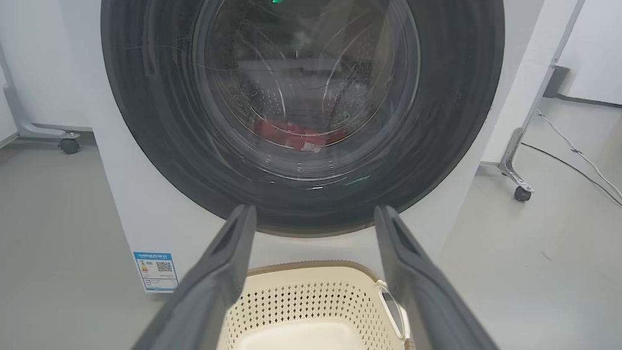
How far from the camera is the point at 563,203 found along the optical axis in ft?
3.455

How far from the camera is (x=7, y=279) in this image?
58.6 centimetres

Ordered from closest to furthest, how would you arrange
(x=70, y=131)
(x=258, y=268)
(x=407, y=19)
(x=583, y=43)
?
(x=407, y=19)
(x=258, y=268)
(x=70, y=131)
(x=583, y=43)

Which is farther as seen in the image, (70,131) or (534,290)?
(70,131)

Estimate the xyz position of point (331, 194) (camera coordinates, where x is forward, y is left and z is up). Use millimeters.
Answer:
(439, -30, -31)

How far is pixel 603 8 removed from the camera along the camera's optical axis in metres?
2.133

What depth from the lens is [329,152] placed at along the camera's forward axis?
47.9cm

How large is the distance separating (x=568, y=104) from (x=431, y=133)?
116.50 inches

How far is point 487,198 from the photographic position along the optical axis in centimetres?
103.4

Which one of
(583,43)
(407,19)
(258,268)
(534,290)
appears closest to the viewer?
(407,19)

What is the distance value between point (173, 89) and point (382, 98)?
285 mm

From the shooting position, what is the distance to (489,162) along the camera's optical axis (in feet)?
3.789

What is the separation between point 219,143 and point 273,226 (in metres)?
0.144

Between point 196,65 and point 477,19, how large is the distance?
1.115 feet

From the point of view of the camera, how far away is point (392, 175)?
423 mm

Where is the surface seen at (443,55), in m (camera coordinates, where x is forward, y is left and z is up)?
(0.348, -0.159, 0.143)

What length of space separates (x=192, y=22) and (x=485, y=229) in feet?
3.019

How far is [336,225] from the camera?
0.453m

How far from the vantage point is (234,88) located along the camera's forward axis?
17.03 inches

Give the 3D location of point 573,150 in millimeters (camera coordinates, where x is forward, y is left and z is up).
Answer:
(1532, -1419, 132)

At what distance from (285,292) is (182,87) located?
1.200ft

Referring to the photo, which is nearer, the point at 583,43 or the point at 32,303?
the point at 32,303

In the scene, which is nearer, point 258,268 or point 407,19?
point 407,19
